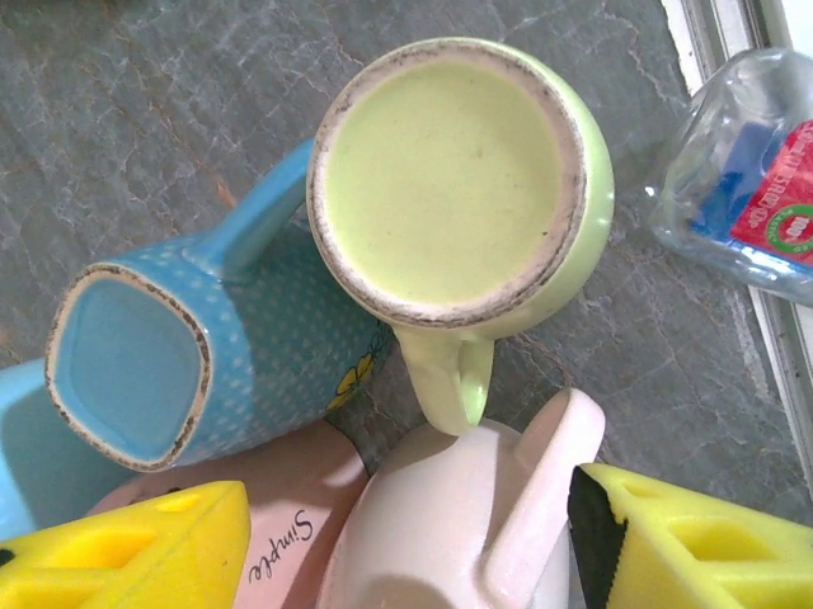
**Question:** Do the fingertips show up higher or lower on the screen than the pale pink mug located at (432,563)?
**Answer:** higher

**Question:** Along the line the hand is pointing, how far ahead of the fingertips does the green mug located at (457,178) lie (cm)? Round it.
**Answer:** 3

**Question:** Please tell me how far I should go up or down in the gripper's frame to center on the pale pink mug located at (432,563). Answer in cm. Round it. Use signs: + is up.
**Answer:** -4

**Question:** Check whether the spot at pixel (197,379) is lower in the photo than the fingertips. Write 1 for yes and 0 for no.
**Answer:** 0

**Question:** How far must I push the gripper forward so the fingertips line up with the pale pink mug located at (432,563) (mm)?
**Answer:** 15

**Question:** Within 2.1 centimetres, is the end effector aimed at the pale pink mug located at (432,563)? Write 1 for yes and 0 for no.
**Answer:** 0

